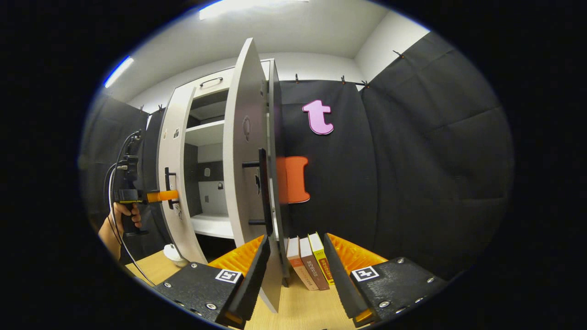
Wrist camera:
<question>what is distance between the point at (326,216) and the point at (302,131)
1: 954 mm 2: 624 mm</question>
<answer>2</answer>
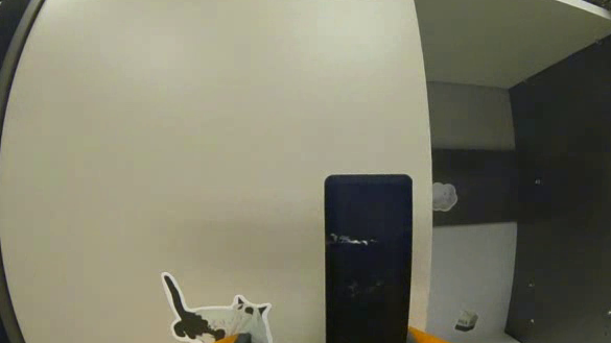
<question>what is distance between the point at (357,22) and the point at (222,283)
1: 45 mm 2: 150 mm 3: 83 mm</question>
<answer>2</answer>
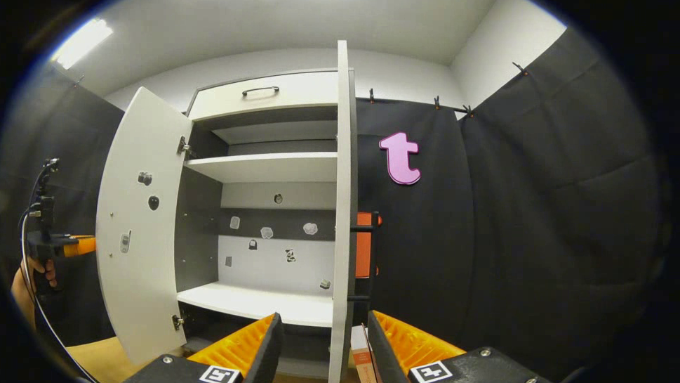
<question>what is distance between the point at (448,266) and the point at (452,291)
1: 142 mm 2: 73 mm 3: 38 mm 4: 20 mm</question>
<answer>1</answer>
